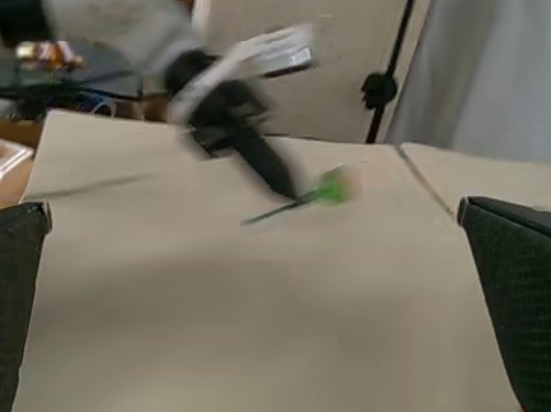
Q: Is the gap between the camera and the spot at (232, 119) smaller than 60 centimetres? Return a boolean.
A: true
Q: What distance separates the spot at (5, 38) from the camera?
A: 37.8 centimetres.
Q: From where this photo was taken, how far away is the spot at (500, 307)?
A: The depth is 9.4 centimetres.
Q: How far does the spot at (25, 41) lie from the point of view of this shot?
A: Approximately 38.9 centimetres.
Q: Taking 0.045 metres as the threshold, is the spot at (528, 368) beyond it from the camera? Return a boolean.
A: true
